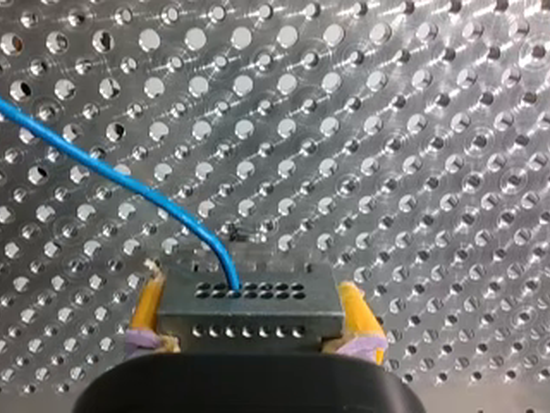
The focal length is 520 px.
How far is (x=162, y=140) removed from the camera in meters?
0.241

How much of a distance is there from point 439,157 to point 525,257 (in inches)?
2.95

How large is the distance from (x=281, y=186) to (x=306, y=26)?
0.241ft

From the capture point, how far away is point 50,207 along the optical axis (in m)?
0.250

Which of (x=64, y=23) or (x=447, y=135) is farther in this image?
(x=447, y=135)

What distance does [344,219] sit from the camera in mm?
263

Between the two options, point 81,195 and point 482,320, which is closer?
point 81,195

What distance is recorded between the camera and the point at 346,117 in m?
0.243

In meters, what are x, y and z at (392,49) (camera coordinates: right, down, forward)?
(0.051, -0.069, 0.232)

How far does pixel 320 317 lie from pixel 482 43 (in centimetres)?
16.5

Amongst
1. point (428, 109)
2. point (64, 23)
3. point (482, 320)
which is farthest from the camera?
point (482, 320)

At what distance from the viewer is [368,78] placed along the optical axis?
236 mm

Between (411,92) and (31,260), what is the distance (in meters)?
0.204

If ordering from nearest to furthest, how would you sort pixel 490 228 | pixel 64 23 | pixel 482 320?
pixel 64 23 → pixel 490 228 → pixel 482 320

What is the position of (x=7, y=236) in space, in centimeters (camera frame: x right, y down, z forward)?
(-13.5, 1.5, 25.4)

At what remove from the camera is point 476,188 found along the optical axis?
10.24 inches

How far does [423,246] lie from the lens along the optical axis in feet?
0.887

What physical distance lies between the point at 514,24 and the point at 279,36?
0.332ft

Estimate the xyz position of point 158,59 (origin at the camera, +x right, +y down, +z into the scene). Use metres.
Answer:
(-0.051, -0.065, 0.227)

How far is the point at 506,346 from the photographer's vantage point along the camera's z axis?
29.7 cm

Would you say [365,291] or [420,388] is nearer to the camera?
[365,291]

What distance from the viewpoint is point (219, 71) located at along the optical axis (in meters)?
0.231

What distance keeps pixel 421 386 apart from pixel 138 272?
6.93 inches
